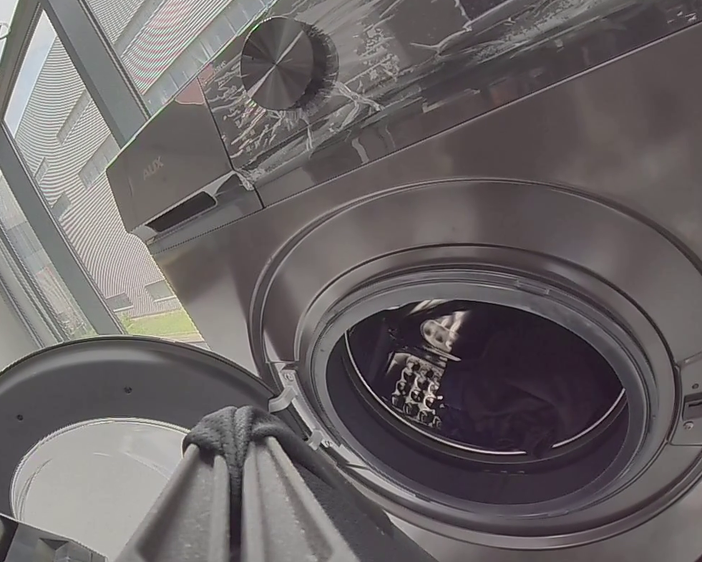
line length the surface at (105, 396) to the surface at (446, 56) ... 0.404 meters
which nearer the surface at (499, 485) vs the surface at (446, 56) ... the surface at (446, 56)
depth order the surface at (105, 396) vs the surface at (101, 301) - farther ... the surface at (101, 301)
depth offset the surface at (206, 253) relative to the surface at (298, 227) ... 0.063 meters
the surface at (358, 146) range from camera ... 0.227 meters
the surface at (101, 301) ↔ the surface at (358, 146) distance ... 2.639 meters
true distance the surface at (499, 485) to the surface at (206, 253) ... 0.424 meters
